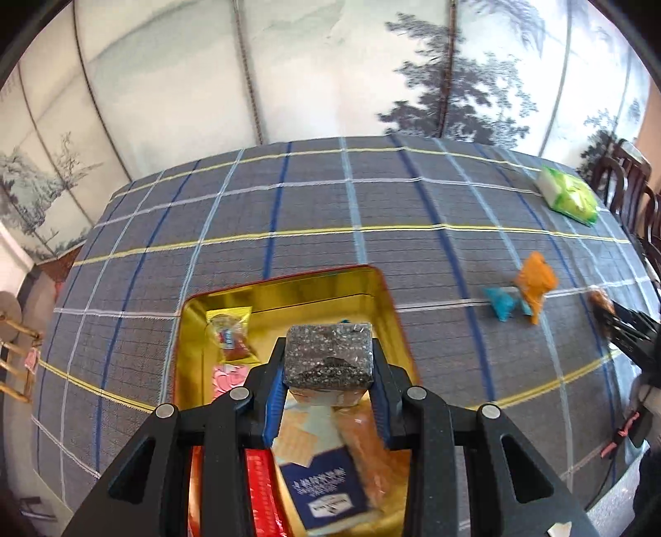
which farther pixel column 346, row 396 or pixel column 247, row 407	pixel column 346, row 396
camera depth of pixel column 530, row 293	20.8cm
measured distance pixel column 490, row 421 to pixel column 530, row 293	22.7cm
